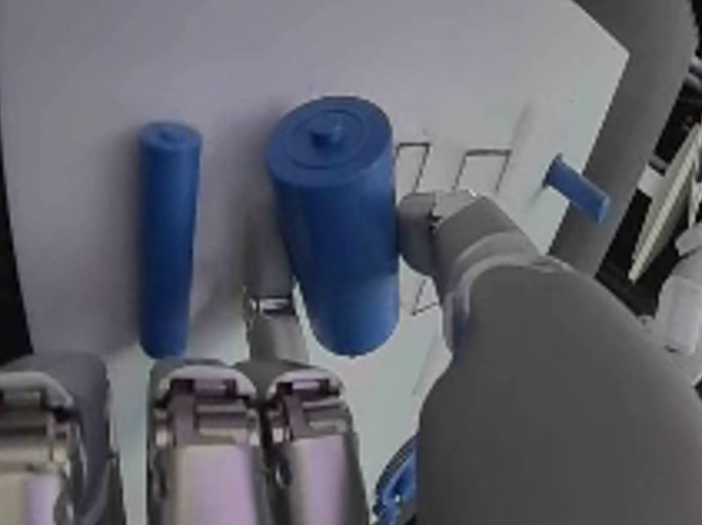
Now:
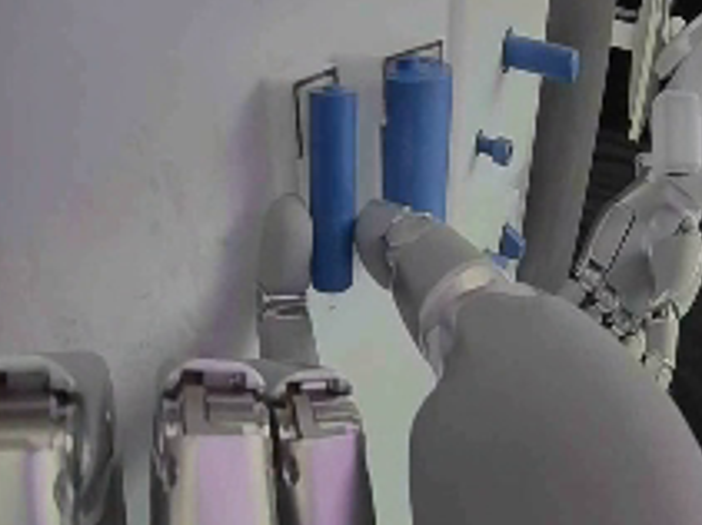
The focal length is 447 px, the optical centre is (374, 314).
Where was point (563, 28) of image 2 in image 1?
[601, 168]
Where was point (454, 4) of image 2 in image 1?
[522, 119]
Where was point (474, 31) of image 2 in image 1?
[530, 145]
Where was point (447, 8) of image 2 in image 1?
[517, 120]
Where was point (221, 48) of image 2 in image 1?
[346, 85]
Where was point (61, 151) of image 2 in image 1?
[209, 110]
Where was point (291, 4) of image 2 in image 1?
[404, 73]
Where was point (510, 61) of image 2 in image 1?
[551, 181]
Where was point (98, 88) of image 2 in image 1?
[251, 75]
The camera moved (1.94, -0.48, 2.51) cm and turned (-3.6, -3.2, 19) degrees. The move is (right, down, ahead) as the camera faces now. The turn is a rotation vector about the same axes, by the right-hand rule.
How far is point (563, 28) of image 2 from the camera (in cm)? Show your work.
Same point in image 1: (601, 168)
Lens distortion: too large to triangulate
Depth ≈ 35.5 cm
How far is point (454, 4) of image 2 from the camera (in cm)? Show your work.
Same point in image 1: (522, 119)
Lens distortion: too large to triangulate
Depth ≈ 19.0 cm
